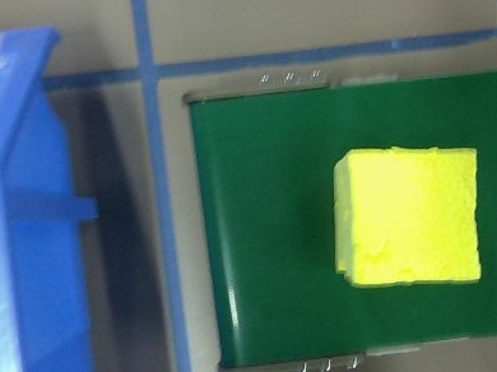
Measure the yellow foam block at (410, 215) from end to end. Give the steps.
Actual span ≈ 7.1 cm
Opposite edges: (335, 218), (473, 214)
Apparent span = √((473 − 335)² + (218 − 214)²) = 138 px
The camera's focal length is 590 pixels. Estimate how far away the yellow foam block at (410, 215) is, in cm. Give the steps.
Depth = focal length × actual span ÷ apparent span = 590 × 7.1 ÷ 138 = 30.4 cm
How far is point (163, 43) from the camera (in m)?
0.388
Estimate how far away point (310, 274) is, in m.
0.321
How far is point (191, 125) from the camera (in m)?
0.324
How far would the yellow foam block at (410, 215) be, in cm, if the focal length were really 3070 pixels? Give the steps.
Depth = focal length × actual span ÷ apparent span = 3070 × 7.1 ÷ 138 = 157.9 cm
